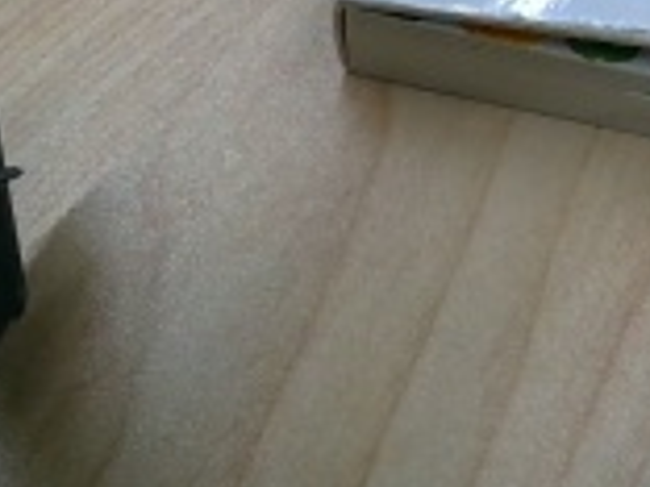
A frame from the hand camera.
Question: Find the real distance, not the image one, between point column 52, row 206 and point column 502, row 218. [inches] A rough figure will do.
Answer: Somewhere around 2 in.

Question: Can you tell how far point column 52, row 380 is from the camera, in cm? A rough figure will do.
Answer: Somewhere near 10 cm.

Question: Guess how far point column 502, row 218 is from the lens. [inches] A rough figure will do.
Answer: About 4 in.

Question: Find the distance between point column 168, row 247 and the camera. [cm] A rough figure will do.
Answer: About 10 cm.

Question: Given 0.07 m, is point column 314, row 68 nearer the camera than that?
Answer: Nope.

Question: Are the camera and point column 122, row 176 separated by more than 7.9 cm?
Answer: Yep.

